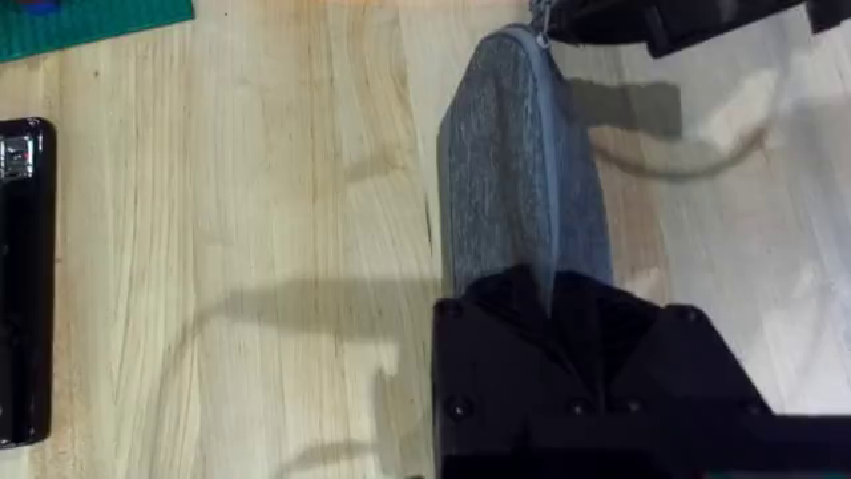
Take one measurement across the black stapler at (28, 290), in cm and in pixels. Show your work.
Actual size ≈ 18.3 cm
Opposite edges: (28, 117), (28, 445)
Size in pixels = 445 − 117 = 328 px
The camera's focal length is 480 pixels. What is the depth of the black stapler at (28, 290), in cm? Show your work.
Distance = focal length × actual size / size in pixels = 480 × 18.3 / 328 = 26.8 cm
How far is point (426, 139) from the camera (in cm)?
29.7
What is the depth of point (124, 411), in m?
0.27
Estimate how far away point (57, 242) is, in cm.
28.3
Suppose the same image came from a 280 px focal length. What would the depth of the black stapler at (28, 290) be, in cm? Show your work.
Distance = focal length × actual size / size in pixels = 280 × 18.3 / 328 = 15.6 cm
